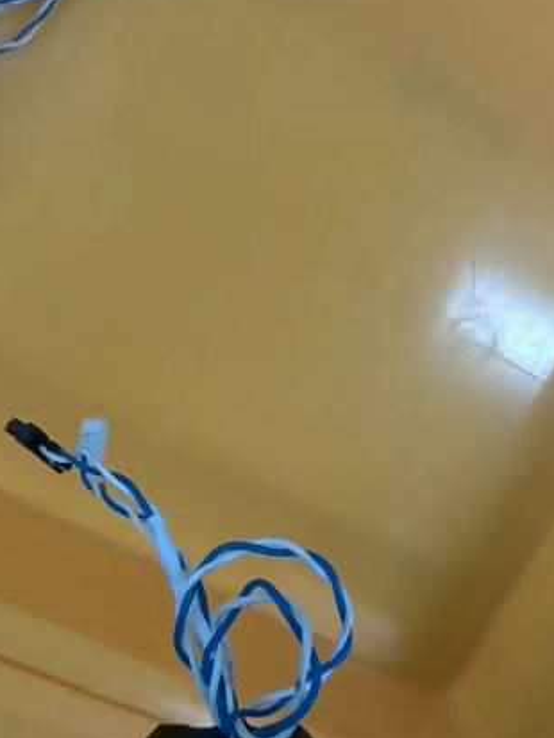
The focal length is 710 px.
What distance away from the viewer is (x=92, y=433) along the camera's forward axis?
9.93 inches

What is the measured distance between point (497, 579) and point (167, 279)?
18.5 cm

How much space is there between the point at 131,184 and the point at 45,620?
0.145 m

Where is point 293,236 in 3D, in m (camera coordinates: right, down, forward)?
(0.006, -0.047, 0.258)

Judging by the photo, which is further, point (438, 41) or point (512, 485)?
point (512, 485)

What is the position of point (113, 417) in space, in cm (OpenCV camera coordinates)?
(-6.0, 1.8, 25.6)

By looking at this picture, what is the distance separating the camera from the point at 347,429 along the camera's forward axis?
27.4 cm

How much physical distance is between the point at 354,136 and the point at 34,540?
0.596 feet

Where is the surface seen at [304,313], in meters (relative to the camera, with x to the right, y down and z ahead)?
(0.010, -0.020, 0.263)

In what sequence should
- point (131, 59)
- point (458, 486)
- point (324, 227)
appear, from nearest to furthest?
point (131, 59) < point (324, 227) < point (458, 486)

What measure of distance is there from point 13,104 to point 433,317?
0.166m

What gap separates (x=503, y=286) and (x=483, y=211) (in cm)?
2.9

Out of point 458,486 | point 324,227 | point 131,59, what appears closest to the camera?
point 131,59

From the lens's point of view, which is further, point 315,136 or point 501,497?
point 501,497

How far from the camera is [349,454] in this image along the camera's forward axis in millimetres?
276

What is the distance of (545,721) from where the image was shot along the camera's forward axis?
0.848 ft

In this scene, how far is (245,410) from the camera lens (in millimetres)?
265

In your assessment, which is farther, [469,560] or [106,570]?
[469,560]

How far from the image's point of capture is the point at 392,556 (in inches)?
11.30

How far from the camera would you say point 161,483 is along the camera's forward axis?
10.36 inches

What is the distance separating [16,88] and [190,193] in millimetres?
66

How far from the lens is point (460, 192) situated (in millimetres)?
266

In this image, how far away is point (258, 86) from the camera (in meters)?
0.247
